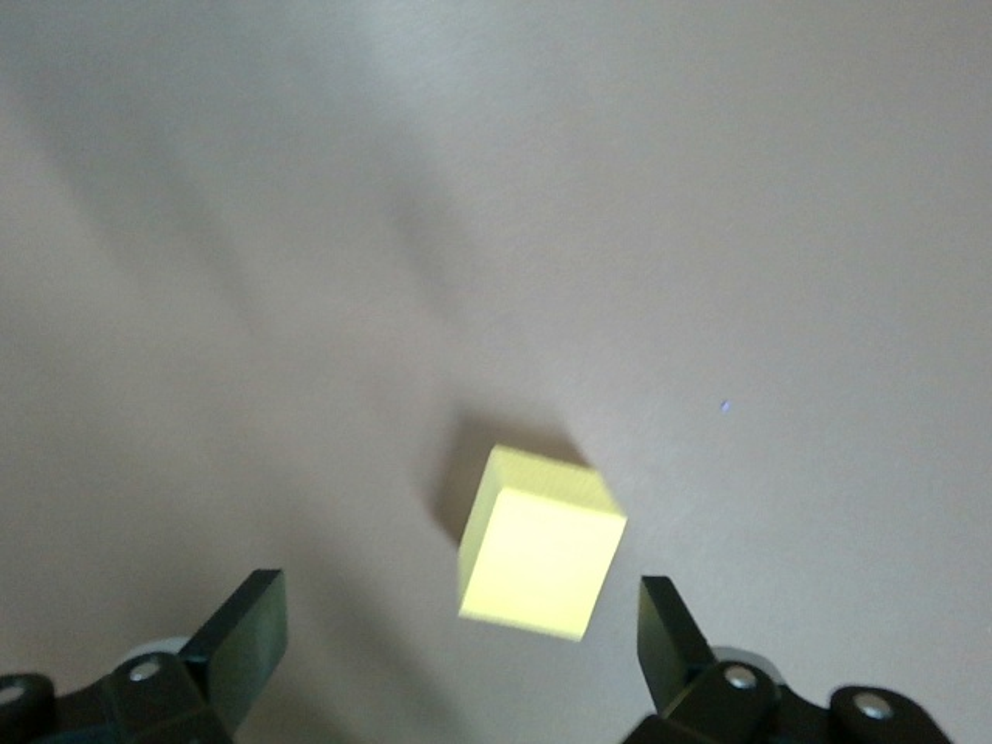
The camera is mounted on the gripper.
- Work out how far left or right the pale yellow-green block at (546, 520) is from the claw.
A. right: 3 cm
B. left: 3 cm
- A
- Along the approach direction, how far must the gripper still advance to reach the pale yellow-green block at (546, 520)?
A. 19 cm
B. 10 cm
- B
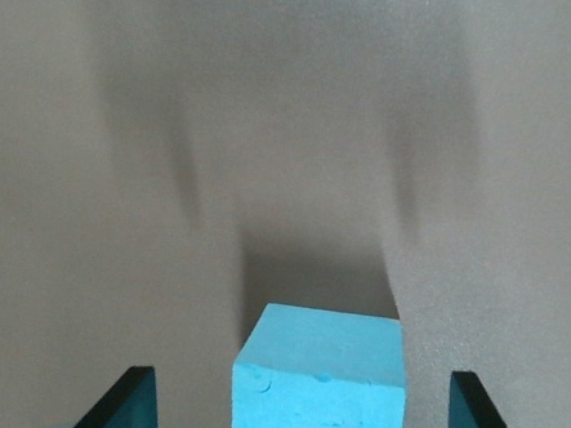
- Along the approach direction, how far must the gripper still advance to reach the light blue block at (319, 383)? A rough figure will do.
- 1 cm
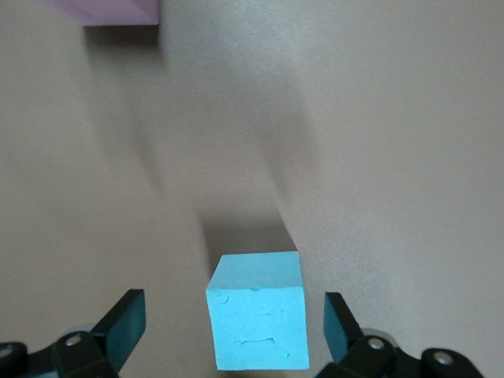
- Along the approach direction, how far must the gripper still advance to reach the pink block at (90, 12)?
A. 8 cm
B. 14 cm
C. 3 cm
D. 5 cm
- D
